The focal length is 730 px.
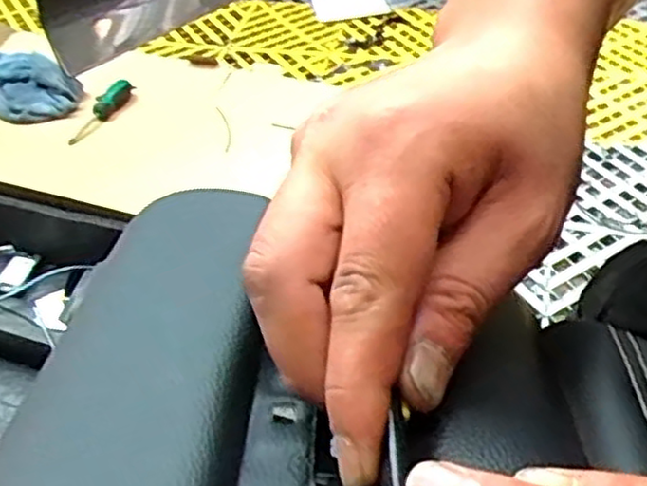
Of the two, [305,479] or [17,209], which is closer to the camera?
[305,479]

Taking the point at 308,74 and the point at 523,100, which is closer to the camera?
the point at 523,100

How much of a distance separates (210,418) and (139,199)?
3.602 ft

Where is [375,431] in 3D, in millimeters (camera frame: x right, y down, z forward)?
(13, 46, 178)

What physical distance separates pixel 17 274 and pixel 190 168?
0.368 metres

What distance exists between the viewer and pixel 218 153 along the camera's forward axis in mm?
1236

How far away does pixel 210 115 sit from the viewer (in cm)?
123.3

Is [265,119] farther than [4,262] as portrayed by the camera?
Yes

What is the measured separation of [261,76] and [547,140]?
1121 millimetres

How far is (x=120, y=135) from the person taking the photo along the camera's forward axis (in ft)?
3.942

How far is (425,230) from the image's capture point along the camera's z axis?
186 mm

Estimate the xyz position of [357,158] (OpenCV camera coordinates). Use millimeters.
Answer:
(9, -22, 194)

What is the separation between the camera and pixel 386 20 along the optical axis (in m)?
1.414

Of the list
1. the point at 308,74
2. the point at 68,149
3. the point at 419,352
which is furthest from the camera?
the point at 308,74

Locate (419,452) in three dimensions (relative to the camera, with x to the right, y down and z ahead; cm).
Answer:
(2.5, 5.4, 19.0)

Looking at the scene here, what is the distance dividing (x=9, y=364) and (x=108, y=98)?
57.2 centimetres

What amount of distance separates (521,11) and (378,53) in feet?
3.634

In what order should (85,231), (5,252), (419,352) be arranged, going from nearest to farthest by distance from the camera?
(419,352)
(85,231)
(5,252)

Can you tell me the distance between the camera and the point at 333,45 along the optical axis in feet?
4.470

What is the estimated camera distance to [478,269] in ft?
0.658

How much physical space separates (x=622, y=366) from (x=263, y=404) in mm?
119

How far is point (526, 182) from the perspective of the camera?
0.668 feet

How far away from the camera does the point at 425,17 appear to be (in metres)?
1.409
